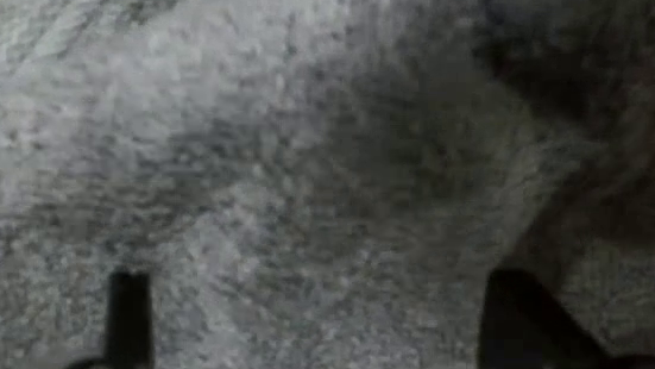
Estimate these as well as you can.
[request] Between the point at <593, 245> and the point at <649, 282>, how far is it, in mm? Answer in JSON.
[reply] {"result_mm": 12}
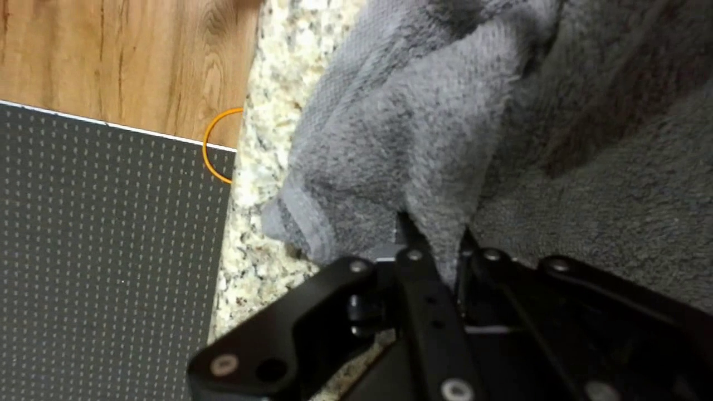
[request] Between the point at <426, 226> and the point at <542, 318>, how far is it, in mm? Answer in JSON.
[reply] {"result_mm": 57}
